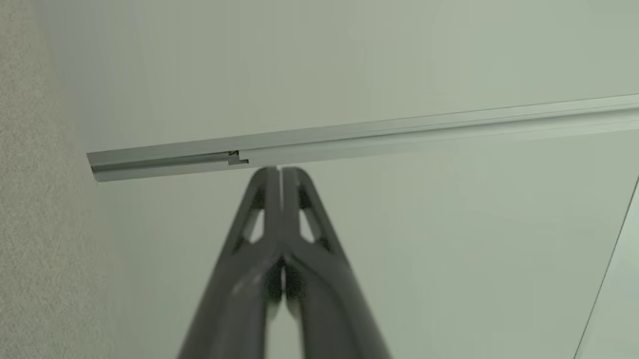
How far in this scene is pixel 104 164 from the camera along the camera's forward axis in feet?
2.455

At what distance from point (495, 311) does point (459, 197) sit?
36.1 cm

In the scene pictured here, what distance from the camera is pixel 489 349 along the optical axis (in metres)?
1.165

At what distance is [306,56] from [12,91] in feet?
1.472

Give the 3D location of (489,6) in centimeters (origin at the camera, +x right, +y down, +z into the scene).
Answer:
(24.1, -24.8, 66.0)

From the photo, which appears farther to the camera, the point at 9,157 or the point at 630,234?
the point at 630,234

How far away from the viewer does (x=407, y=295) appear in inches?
39.67

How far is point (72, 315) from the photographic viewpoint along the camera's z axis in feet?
1.117

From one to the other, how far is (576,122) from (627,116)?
0.288ft

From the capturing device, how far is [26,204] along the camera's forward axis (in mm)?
289

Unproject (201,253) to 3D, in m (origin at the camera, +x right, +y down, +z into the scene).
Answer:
(-0.225, 0.138, 0.879)

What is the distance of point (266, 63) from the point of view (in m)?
0.679

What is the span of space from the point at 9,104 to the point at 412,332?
0.977 meters

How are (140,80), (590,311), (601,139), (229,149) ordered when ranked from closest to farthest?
(140,80) < (229,149) < (601,139) < (590,311)

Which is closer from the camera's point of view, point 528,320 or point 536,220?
point 536,220

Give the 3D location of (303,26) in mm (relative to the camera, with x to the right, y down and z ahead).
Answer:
(-23, -221, 653)

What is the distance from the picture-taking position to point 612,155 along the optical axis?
85.8 centimetres

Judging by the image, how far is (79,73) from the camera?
0.643 metres

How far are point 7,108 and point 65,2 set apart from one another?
38.6 cm

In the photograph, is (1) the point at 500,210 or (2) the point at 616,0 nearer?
(2) the point at 616,0

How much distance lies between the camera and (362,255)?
922 mm

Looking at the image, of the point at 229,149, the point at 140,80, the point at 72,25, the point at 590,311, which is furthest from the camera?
the point at 590,311

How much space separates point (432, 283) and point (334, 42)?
567 mm
